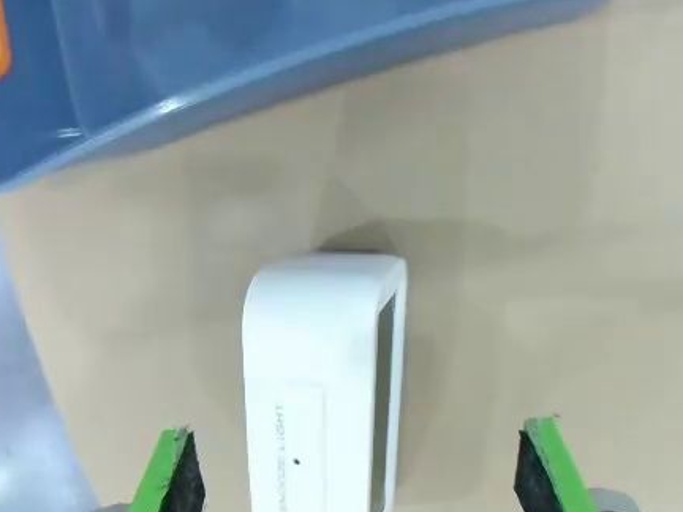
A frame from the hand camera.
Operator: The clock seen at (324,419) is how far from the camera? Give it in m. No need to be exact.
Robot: About 0.19 metres from the camera.
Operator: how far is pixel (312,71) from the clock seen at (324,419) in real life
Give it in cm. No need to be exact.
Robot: roughly 12 centimetres
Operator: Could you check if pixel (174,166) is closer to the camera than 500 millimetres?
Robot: yes
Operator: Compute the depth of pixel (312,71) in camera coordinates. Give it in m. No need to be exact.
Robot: Close to 0.17 metres.
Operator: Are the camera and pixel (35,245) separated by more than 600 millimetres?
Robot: no
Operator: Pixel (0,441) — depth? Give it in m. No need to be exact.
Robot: 1.51 metres from the camera.
